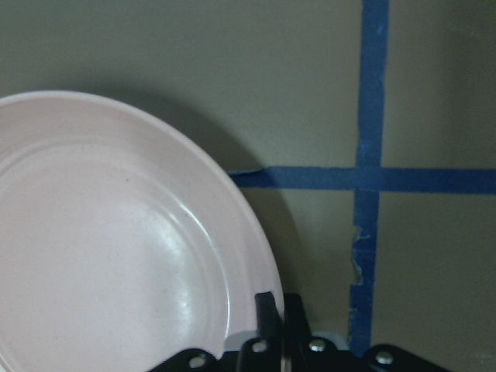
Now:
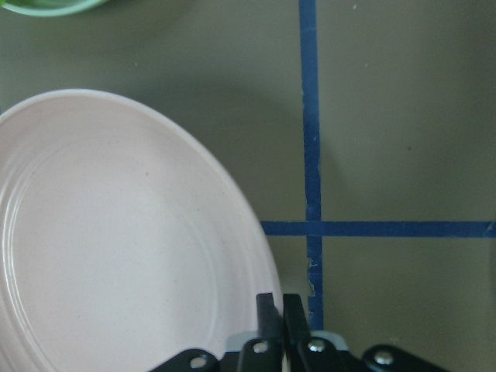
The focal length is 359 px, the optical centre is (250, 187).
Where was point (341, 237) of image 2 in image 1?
[411, 193]
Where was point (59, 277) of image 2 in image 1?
out of view
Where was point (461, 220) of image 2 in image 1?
out of view
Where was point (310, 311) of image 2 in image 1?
[352, 308]
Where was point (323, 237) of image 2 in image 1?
[381, 193]
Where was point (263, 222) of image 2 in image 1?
[286, 168]
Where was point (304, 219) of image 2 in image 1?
[354, 164]
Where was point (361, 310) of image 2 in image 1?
[433, 308]
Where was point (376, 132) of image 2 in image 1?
[484, 20]
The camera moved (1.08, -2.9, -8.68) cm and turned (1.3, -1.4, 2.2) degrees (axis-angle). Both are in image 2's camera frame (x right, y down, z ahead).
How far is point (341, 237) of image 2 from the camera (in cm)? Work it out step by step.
In image 1: (411, 193)
Lens distortion: small
With the camera's turn undone = (411, 193) rotated by (-1.3, 1.4, -2.2) degrees = (422, 195)
Disparity in x = 422 - 341 = 81 px
Pixels from centre = 422 - 250 = 172 px
Depth = (focal length · move right - pixels from centre · move ahead) / disparity = (359 · 1.08 - 172 · (-8.68)) / 81 = (387.72 - (-1492.96)) / 81 = 1880.68 / 81 = 23.2 cm
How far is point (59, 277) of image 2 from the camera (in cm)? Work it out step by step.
In image 1: out of view, so can't triangulate
Depth by eye ≈ 20.9 cm
